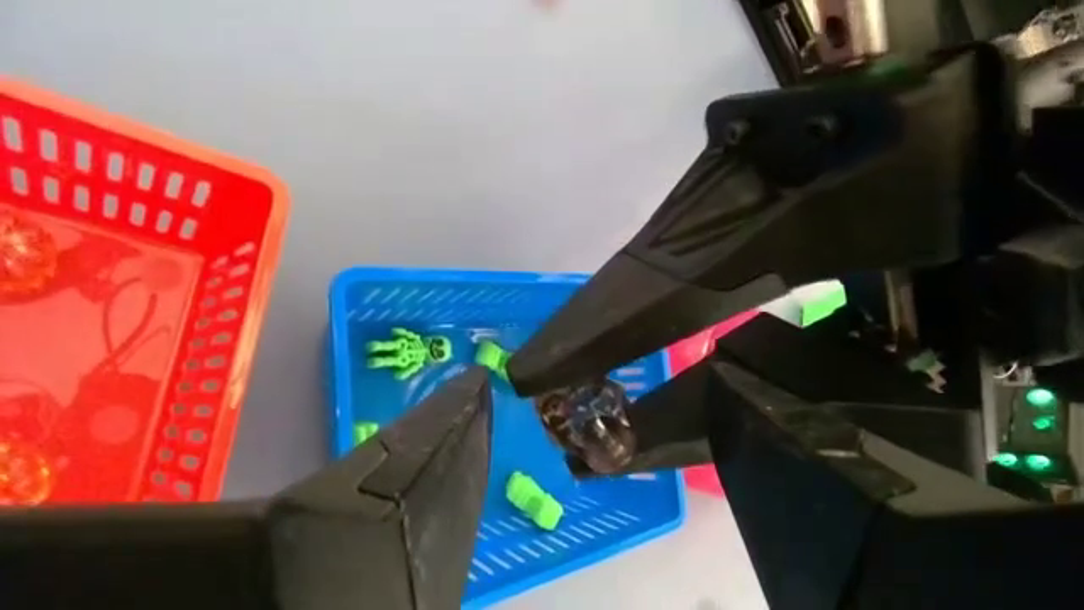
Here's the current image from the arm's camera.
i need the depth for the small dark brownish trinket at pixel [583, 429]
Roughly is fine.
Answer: around 0.11 m
